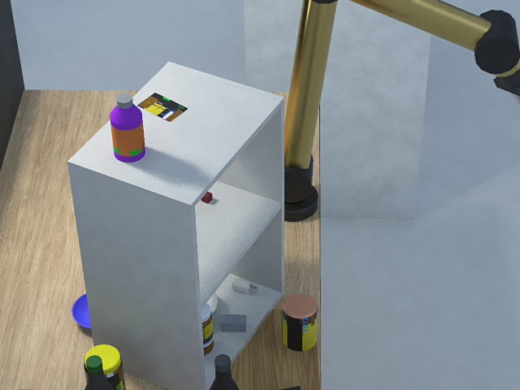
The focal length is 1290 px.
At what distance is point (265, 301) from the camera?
2.841 meters

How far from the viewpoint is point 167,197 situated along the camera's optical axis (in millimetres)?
2302

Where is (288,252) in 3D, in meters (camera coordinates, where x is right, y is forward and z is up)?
(0.067, 2.981, -0.133)

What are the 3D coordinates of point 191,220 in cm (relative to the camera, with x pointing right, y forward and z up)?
(-12.3, 230.9, -4.6)

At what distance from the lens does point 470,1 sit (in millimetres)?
5148

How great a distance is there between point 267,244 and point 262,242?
0.039ft

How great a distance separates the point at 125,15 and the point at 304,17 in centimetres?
248.3

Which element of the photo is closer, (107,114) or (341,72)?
(107,114)

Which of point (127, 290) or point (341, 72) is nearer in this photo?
point (127, 290)

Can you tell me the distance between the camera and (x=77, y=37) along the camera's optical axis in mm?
4988

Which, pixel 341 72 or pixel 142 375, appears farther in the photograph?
pixel 341 72

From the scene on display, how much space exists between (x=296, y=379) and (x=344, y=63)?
1.349 metres

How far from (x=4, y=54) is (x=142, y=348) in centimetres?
99.6

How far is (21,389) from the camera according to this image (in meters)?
2.654

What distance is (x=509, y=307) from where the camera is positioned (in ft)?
12.692

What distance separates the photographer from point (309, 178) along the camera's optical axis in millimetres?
2986

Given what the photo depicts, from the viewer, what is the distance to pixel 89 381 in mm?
2450
